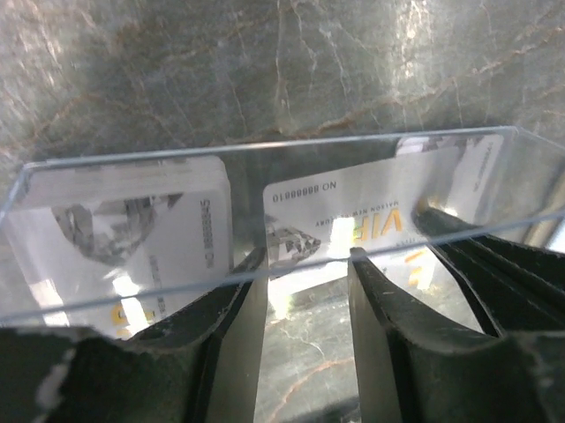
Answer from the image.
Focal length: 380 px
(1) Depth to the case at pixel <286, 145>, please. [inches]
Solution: roughly 5.4 inches
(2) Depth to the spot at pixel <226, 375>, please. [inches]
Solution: roughly 3.0 inches
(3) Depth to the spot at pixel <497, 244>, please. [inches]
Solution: roughly 5.0 inches
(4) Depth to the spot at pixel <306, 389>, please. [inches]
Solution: roughly 9.3 inches
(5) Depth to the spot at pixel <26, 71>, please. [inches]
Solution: roughly 4.0 inches
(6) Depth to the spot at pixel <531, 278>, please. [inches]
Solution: roughly 4.4 inches
